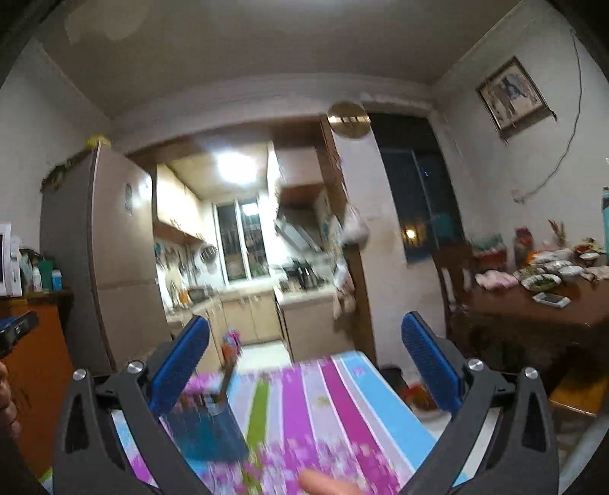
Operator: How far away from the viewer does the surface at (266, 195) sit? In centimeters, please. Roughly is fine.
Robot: The estimated depth of the surface at (266, 195) from the camera is 376 centimeters.
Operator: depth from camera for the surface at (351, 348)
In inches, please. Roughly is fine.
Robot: The estimated depth of the surface at (351, 348) from the camera is 71 inches.
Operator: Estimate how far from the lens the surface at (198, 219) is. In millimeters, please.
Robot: The estimated depth of the surface at (198, 219) from the camera is 3214 millimeters.
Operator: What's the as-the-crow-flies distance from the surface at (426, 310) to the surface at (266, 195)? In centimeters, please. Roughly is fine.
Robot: From the surface at (426, 310) to the surface at (266, 195) it is 301 centimeters.
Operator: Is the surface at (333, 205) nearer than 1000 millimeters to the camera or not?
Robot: Nope.
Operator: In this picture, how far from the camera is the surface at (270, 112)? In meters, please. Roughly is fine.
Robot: The surface at (270, 112) appears at a camera distance of 1.54 meters.
